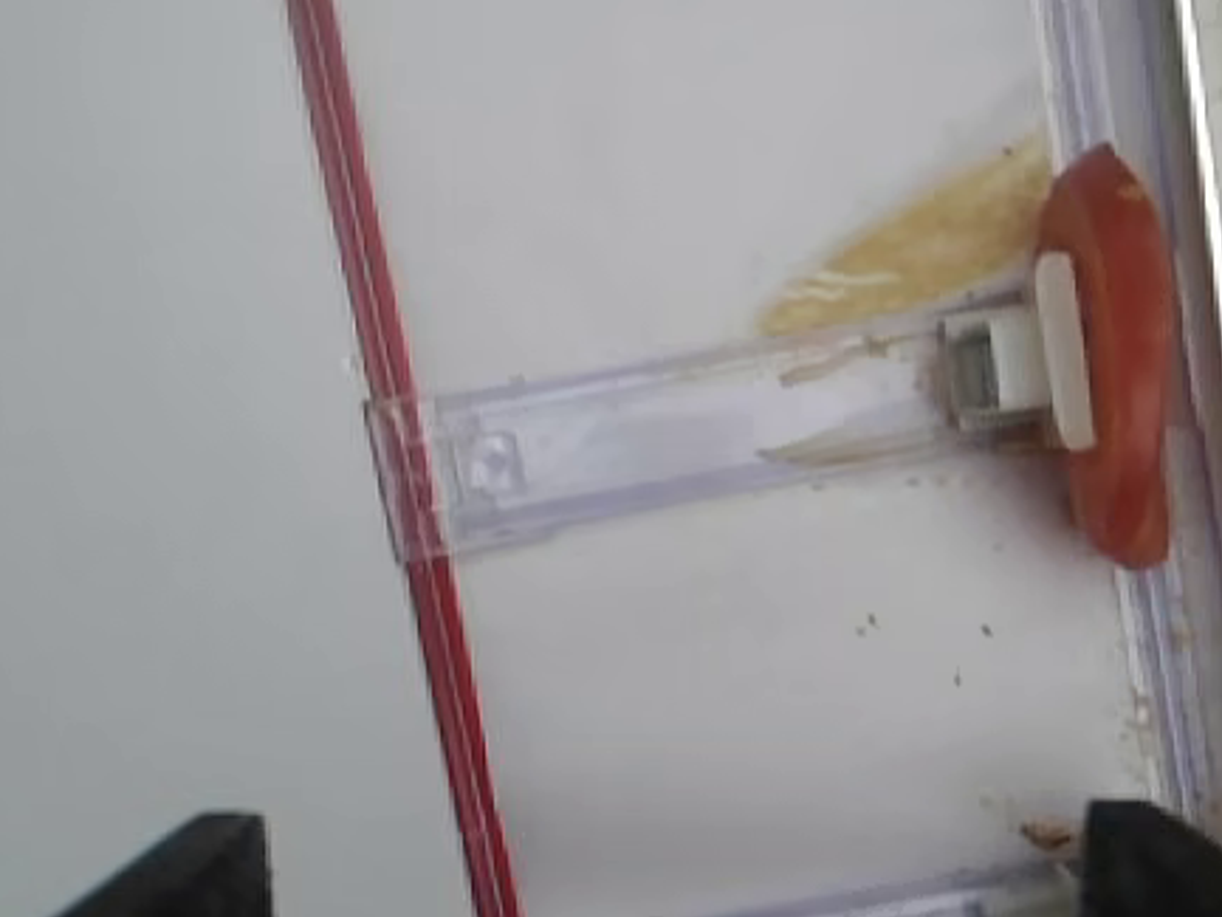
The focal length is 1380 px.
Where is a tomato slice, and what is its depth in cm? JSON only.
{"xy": [1099, 215], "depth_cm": 27.0}
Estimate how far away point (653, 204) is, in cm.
31.8
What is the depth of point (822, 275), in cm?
32.0
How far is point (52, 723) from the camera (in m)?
0.335
